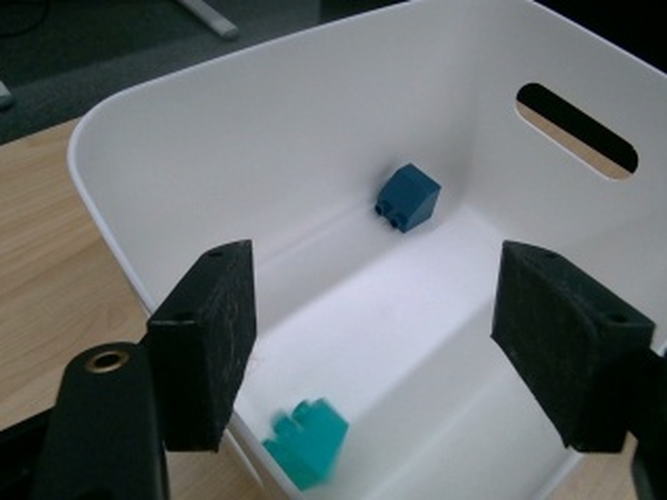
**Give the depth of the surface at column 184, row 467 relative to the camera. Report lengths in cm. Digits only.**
22.7

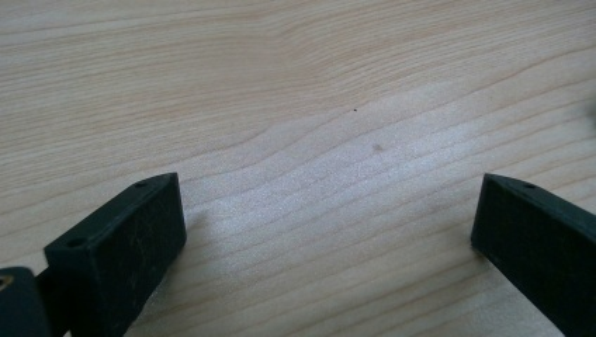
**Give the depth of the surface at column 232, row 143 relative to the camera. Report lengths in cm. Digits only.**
11.3

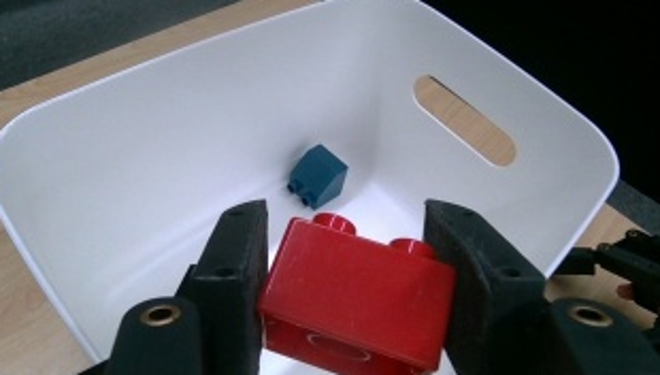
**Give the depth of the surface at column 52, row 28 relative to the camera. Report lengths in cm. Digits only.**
136.5

